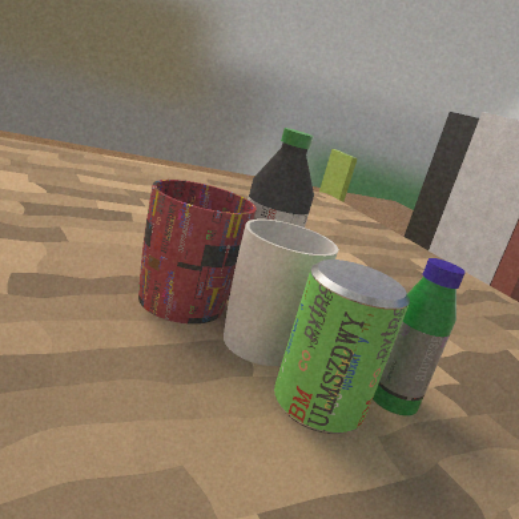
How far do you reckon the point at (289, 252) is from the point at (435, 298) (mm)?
118
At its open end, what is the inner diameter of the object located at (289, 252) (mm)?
76
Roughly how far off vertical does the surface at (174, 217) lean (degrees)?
1
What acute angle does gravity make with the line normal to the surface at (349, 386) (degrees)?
90
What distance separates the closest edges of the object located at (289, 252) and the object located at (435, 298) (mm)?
27
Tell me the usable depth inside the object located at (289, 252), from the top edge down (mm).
104
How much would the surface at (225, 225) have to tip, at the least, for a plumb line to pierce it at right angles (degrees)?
89
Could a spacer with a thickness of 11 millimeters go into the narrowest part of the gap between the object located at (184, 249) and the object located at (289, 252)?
No
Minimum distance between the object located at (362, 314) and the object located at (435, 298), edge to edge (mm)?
18
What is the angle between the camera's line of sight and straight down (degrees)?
71
